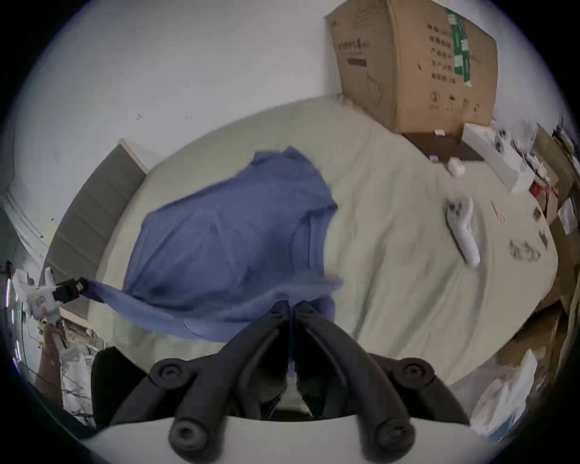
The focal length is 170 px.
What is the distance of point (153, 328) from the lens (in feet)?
0.836

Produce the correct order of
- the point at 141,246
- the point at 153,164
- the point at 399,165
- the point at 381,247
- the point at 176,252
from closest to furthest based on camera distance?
the point at 381,247, the point at 399,165, the point at 176,252, the point at 141,246, the point at 153,164

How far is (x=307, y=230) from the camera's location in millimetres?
302

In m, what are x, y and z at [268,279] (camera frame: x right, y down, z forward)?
(-0.035, 0.077, 0.270)

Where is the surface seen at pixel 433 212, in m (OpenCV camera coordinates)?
(0.275, -0.038, 0.253)

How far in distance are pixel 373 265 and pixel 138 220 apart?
0.885 metres

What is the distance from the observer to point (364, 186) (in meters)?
0.326

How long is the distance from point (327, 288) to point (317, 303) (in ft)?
0.086

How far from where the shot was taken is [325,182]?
14.18 inches

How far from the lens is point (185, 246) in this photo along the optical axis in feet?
1.210

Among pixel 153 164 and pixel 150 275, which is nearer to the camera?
pixel 150 275

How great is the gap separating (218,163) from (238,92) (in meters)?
0.562

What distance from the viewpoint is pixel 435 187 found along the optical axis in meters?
0.277

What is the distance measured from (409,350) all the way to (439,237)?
19.3cm

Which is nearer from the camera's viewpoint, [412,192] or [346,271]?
[346,271]

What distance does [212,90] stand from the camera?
0.692m

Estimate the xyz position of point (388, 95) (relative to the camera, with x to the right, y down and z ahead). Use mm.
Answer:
(302, -415, 354)

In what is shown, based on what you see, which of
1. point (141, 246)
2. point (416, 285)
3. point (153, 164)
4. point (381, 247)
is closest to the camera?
point (416, 285)

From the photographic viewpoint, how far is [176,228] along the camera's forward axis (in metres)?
0.415

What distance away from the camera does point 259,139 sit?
0.582 m

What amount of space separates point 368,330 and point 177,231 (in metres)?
0.487

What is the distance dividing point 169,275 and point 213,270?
0.145m
